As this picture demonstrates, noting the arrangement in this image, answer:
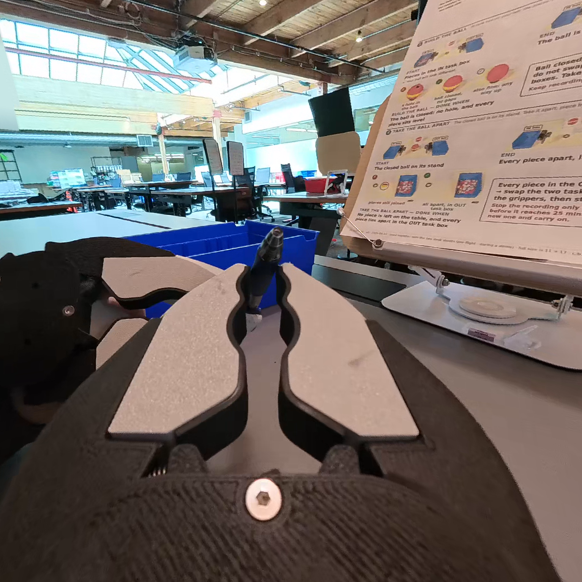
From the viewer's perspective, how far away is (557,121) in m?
0.301

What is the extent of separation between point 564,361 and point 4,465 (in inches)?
19.26

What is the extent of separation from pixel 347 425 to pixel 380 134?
1.408ft

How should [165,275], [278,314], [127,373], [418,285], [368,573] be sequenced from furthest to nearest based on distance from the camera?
[418,285] → [278,314] → [165,275] → [127,373] → [368,573]

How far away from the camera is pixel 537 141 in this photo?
307 mm

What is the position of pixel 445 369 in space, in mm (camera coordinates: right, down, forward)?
(151, 77, 318)

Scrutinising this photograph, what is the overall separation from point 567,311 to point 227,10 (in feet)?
21.354

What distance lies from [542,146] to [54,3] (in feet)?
19.127

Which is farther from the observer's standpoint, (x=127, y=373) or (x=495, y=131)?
(x=495, y=131)

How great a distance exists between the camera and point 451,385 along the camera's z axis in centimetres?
29.4

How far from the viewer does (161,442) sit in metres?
0.061

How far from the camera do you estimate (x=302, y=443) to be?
0.250 ft

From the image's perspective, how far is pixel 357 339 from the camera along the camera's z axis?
0.296 feet

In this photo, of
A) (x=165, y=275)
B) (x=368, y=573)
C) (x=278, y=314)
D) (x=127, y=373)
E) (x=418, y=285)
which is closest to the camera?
(x=368, y=573)

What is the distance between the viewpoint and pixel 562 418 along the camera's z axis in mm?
259

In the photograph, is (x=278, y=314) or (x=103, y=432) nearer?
(x=103, y=432)

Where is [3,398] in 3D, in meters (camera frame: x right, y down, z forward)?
(-0.177, 0.066, 0.174)

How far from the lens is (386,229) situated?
1.212 ft

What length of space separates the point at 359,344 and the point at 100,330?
0.155 m

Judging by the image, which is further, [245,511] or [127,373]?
[127,373]

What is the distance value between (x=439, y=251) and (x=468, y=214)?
0.047m

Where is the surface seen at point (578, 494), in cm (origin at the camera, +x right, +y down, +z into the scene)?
(17.0, 12.1, 20.2)

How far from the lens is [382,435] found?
6.6cm
